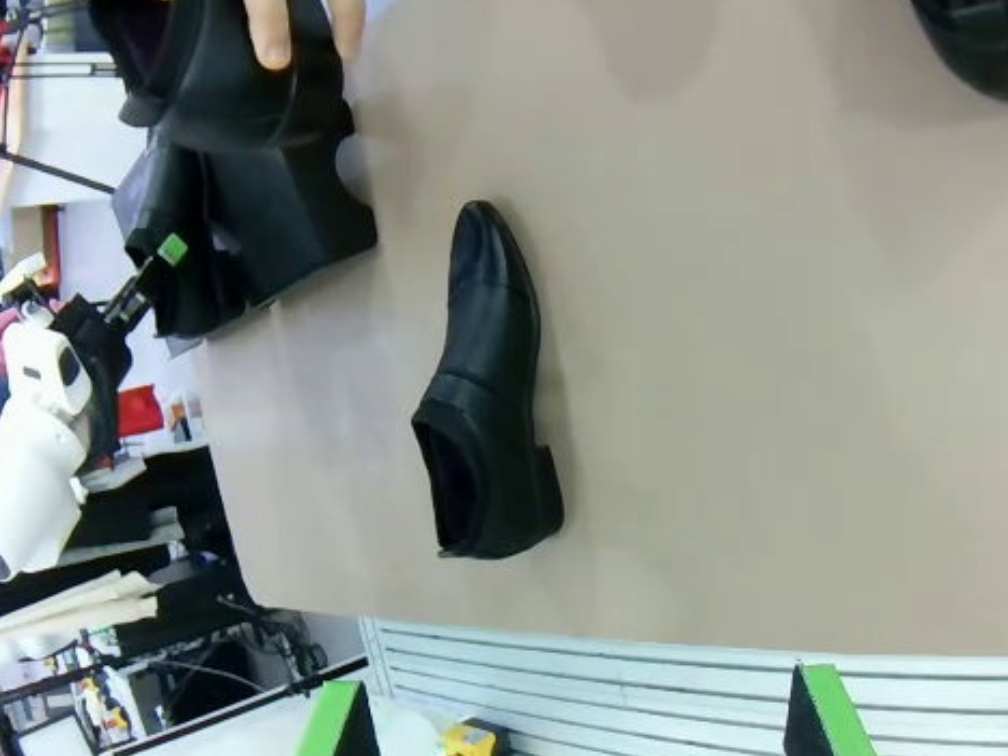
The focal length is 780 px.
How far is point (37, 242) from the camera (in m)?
5.551
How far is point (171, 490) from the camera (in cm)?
209.8
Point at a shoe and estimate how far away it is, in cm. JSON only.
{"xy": [494, 483], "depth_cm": 55.1}
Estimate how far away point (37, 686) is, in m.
2.833
